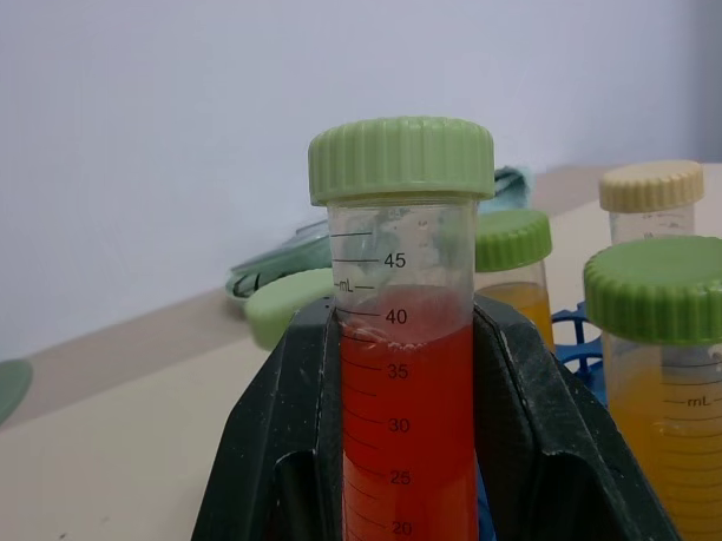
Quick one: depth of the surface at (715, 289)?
About 9.1 cm.
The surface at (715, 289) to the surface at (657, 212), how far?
About 8.9 cm.
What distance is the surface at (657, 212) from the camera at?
About 16.9 cm.
